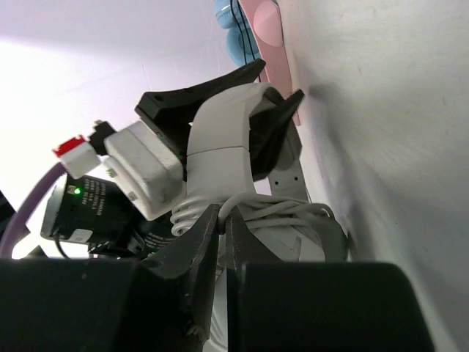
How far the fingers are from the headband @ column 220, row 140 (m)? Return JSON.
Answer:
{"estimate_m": 0.049}
